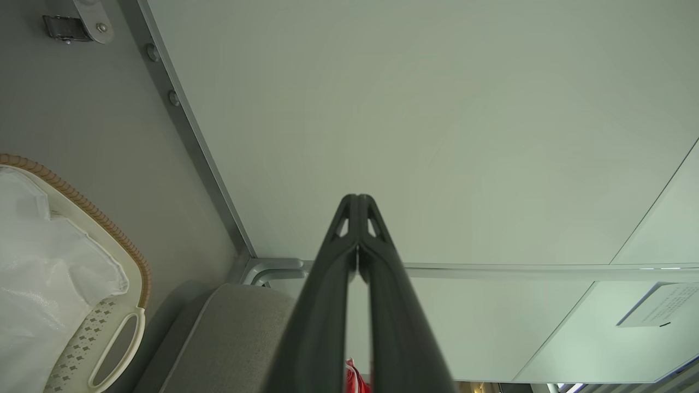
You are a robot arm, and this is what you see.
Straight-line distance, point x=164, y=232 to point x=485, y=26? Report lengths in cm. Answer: 78
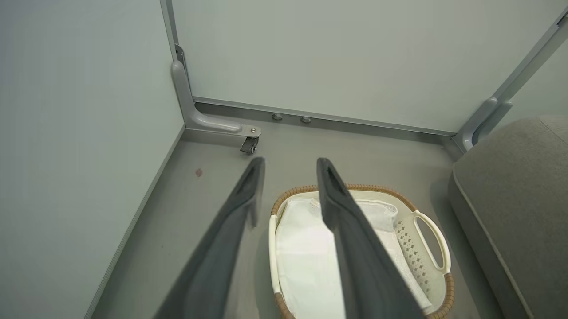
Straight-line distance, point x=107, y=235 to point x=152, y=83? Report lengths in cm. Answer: 28
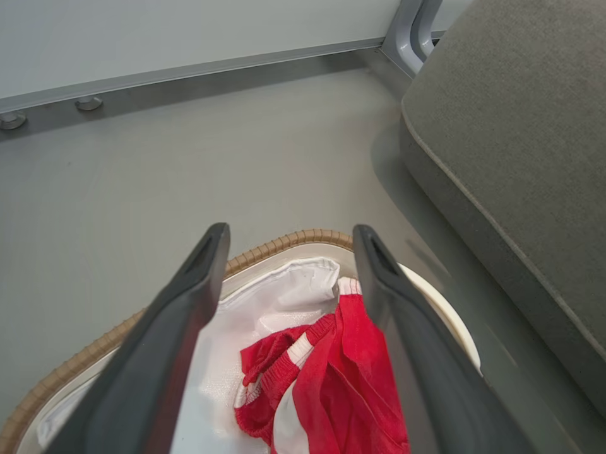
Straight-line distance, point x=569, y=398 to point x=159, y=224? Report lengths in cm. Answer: 57
